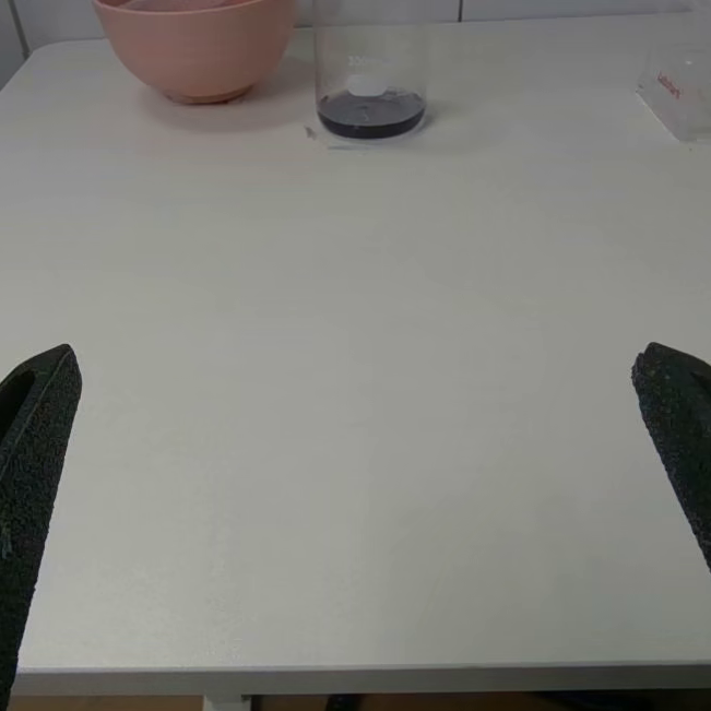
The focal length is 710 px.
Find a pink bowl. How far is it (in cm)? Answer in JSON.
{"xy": [203, 52], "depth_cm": 46.8}
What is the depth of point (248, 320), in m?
0.338
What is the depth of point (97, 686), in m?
0.225
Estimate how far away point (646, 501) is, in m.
0.253
